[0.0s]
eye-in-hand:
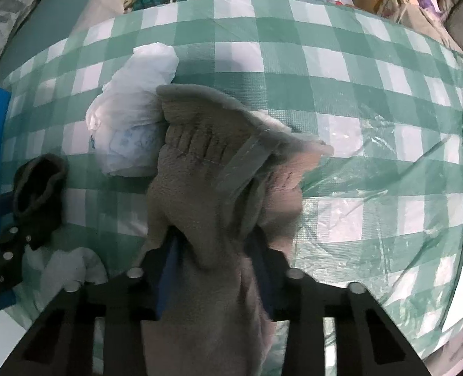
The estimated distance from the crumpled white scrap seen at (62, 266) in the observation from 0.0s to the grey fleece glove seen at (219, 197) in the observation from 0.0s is 11.4 centimetres.
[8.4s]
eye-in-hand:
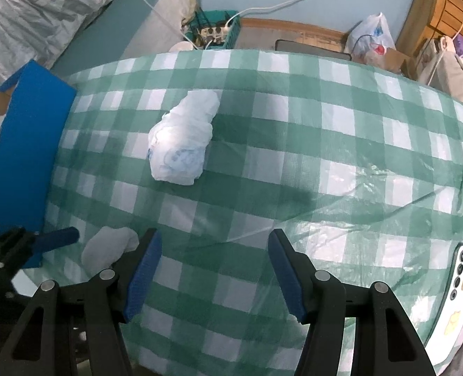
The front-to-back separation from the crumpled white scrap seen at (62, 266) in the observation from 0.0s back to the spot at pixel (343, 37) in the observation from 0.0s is 2.8 centimetres.
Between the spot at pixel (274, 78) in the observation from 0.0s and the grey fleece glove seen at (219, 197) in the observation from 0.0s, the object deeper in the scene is the spot at pixel (274, 78) in the observation from 0.0s.
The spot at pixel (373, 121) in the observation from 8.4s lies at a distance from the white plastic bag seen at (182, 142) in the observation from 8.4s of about 18.2 centimetres.
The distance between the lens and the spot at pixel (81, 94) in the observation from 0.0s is 14.4 centimetres.
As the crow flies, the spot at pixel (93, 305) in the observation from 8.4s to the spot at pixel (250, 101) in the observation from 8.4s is 20.3 centimetres.
